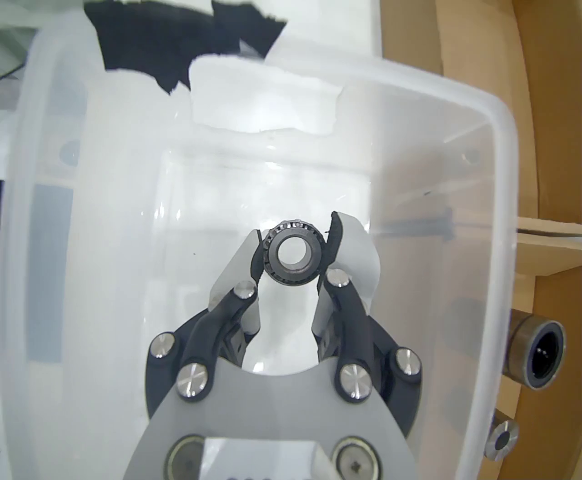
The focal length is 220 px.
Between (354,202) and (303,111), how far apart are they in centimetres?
9.3

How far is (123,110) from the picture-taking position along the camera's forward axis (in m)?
0.151

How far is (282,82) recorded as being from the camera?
90 mm

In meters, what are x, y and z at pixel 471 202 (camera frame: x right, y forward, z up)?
(0.093, 0.103, 0.014)

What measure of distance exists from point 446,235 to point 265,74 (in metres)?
0.121

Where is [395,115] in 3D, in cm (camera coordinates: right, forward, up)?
(5.5, 10.5, 5.7)

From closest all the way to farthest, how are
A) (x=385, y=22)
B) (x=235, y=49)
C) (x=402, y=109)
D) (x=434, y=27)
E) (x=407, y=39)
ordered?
(x=235, y=49) < (x=402, y=109) < (x=434, y=27) < (x=407, y=39) < (x=385, y=22)

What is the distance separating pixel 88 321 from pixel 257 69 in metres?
0.188

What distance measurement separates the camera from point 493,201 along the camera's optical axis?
93 mm

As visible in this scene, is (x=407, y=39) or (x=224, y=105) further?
(x=407, y=39)

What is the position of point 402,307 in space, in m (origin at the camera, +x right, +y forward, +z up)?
(0.079, 0.141, -0.052)

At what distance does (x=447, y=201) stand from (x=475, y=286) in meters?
0.047

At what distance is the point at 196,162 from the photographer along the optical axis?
160 millimetres

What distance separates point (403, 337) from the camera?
137 mm

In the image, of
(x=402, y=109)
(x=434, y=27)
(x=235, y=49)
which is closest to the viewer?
(x=235, y=49)

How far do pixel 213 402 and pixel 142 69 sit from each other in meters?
0.121

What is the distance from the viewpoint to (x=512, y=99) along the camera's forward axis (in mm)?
210

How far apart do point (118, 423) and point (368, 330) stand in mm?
199

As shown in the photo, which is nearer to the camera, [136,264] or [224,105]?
[224,105]

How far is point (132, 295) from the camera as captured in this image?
149 millimetres

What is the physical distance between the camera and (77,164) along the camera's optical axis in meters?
0.144

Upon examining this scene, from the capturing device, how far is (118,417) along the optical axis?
14.4 cm

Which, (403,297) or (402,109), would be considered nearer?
(402,109)
